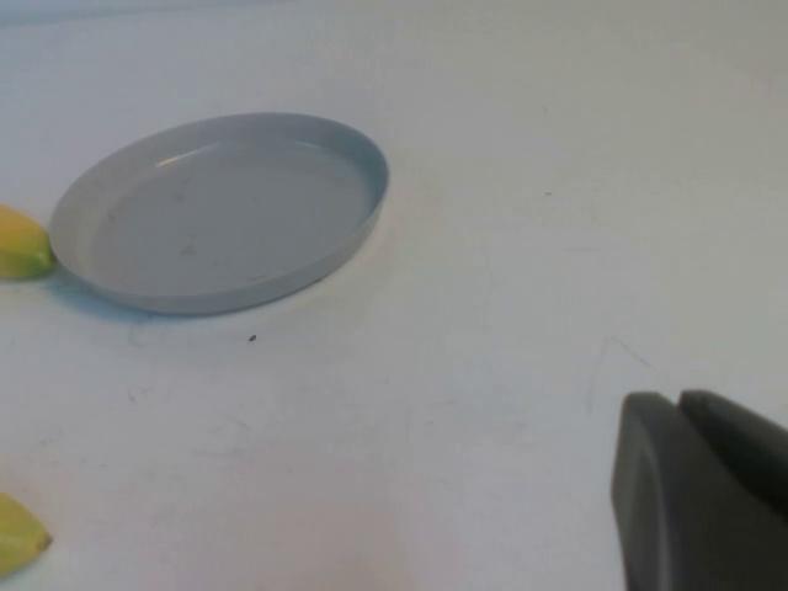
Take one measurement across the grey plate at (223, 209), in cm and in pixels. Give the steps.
Actual size ~ 18.5 cm
Edge pixels: (56, 256), (388, 173)
Apparent size = sqrt((388 - 56)**2 + (256 - 173)**2) = 342 px
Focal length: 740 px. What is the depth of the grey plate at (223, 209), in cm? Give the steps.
Depth = focal length * actual size / apparent size = 740 * 18.5 / 342 = 40.0 cm
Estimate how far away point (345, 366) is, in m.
0.333
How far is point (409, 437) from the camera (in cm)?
29.9
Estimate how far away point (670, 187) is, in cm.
41.6
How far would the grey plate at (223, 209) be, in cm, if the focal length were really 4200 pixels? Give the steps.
Depth = focal length * actual size / apparent size = 4200 * 18.5 / 342 = 227.2 cm
